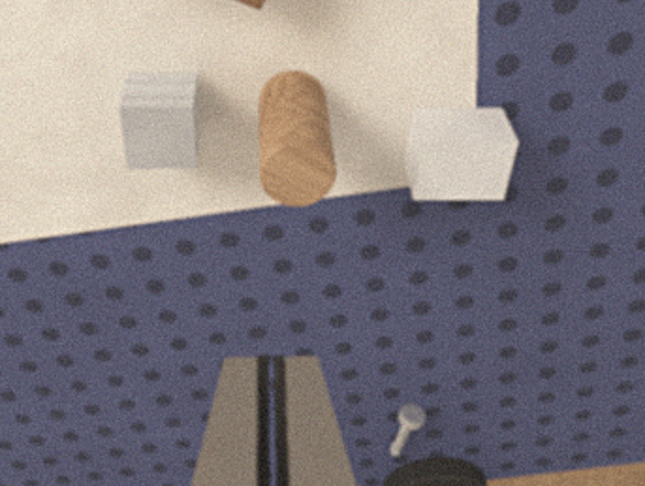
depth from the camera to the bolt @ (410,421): 58 centimeters
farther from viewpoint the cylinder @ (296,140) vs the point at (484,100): The point at (484,100)
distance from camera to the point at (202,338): 54 centimeters
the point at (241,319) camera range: 53 centimeters
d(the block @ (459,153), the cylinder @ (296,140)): 10 centimeters
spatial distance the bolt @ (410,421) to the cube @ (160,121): 32 centimeters
